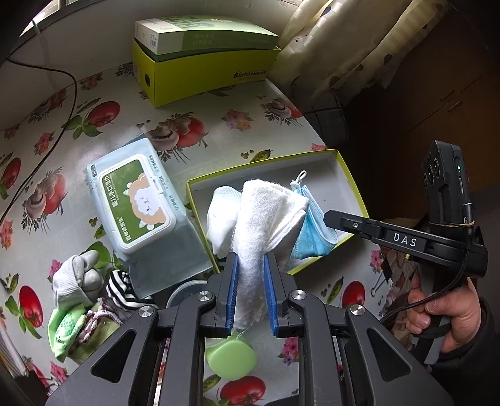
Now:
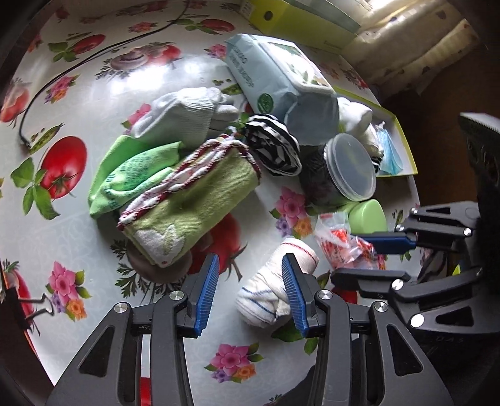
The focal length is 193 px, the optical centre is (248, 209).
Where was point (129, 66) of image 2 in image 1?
[36, 213]
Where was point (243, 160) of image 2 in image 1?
[109, 322]
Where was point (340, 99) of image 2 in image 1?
[219, 192]
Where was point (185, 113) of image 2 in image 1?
[66, 298]
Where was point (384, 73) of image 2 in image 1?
[329, 83]
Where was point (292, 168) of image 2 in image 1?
hidden
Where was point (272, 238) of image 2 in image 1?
hidden
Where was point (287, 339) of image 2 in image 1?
out of view
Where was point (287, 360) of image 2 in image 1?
out of view
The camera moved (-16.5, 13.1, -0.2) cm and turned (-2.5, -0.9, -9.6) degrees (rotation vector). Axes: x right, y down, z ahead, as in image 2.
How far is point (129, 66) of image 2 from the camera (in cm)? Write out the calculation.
In image 1: (36, 213)
Lens distortion: too large to triangulate
Estimated depth: about 16.0 cm
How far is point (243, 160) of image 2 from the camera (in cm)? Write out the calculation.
In image 1: (109, 322)
Lens distortion: too large to triangulate
Estimated depth: about 15.3 cm
